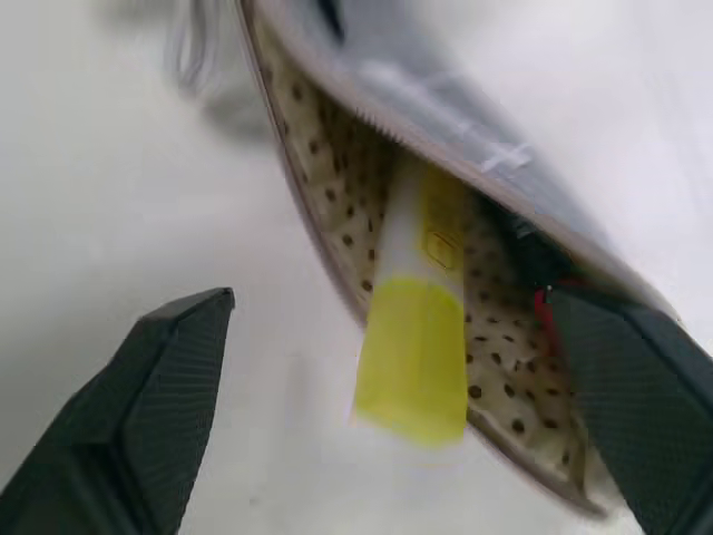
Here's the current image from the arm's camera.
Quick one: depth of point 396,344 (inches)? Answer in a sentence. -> The distance from the camera to point 396,344 is 4.1 inches.
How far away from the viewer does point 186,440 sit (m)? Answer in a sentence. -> The z-distance from the camera to point 186,440 is 0.075 metres.
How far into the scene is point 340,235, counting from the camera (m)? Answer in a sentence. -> The camera is separated from point 340,235 by 0.139 metres.
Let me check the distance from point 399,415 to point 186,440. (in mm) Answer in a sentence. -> From point 399,415 to point 186,440 it is 47 millimetres.
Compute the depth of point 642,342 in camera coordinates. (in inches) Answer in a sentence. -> Relative to the camera, point 642,342 sits at a depth of 2.7 inches.
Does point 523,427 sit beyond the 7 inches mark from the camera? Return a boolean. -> False
